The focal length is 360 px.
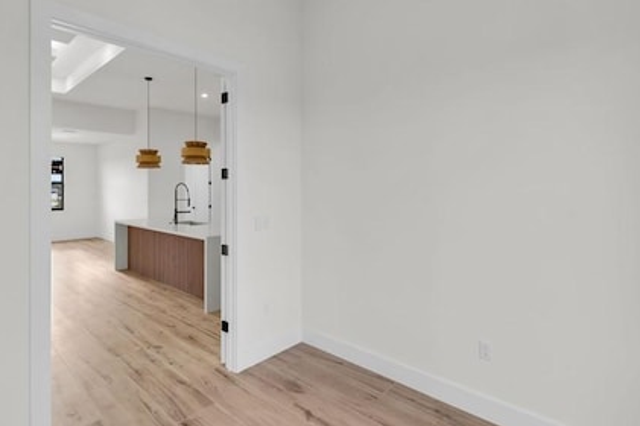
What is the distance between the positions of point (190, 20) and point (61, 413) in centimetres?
271

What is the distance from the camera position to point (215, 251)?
4265 millimetres

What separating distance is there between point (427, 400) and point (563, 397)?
80cm

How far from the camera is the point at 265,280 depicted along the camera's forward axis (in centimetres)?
303

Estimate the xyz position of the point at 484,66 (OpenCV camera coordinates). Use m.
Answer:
(1.02, -0.93, 2.25)

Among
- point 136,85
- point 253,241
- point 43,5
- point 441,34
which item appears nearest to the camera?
point 43,5

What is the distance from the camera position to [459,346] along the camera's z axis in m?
2.49

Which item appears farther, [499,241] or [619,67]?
[499,241]

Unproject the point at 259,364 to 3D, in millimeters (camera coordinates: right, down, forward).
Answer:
(-513, 1220, 2961)

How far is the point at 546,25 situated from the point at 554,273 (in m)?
1.39

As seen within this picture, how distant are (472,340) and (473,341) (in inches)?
0.5

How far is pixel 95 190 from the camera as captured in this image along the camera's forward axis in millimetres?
9604

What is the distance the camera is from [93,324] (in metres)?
3.64

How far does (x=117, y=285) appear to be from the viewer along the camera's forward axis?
17.0 feet

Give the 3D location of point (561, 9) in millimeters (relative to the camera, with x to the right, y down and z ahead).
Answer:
(1314, -1121, 1965)

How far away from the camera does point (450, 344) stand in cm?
253

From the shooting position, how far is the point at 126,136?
24.7 ft

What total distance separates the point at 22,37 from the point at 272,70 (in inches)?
69.5

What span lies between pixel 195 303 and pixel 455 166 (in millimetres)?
3570

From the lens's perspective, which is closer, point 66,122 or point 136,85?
point 136,85

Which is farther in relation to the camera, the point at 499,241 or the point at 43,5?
the point at 499,241

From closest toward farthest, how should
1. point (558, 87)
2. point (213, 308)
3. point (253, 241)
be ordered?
point (558, 87)
point (253, 241)
point (213, 308)

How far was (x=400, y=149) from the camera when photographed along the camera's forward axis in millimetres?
2655
